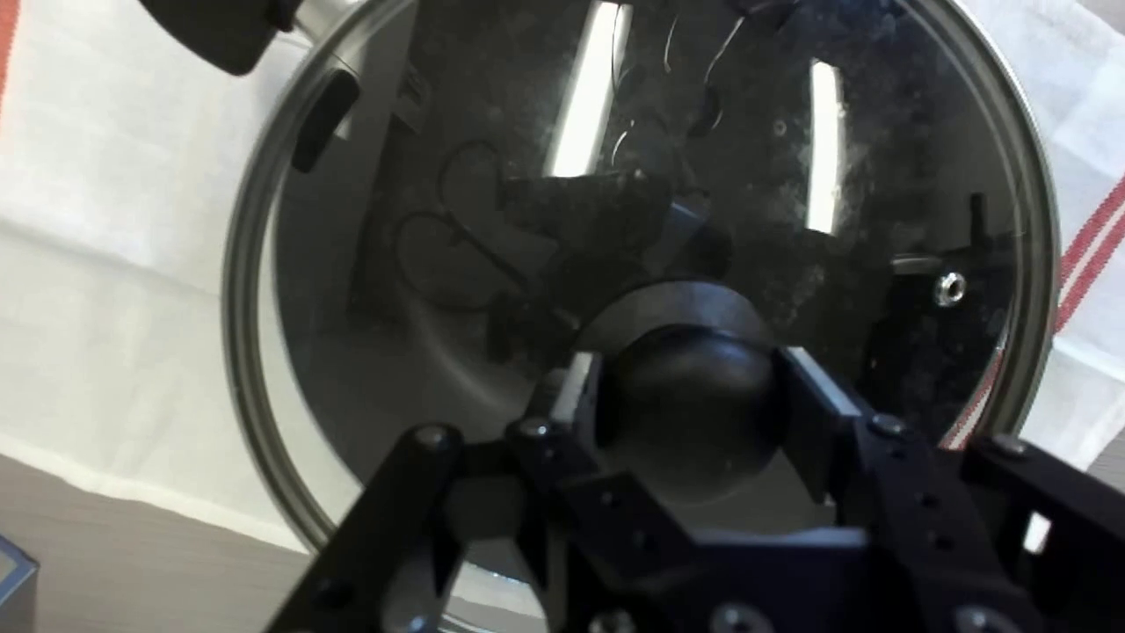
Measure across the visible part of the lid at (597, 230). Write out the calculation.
True size ~ 24.4 cm
Edges: (225, 291), (1043, 159)
Apparent size = sqrt((1043 - 225)**2 + (291 - 159)**2) = 829 px
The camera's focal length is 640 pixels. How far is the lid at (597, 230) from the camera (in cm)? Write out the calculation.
Distance from the camera = focal length * true size / apparent size = 640 * 24.4 / 829 = 18.8 cm
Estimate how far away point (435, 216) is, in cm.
19.6
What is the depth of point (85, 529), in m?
0.342
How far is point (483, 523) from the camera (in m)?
0.116
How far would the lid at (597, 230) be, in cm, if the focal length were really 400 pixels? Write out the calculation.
Distance from the camera = focal length * true size / apparent size = 400 * 24.4 / 829 = 11.8 cm
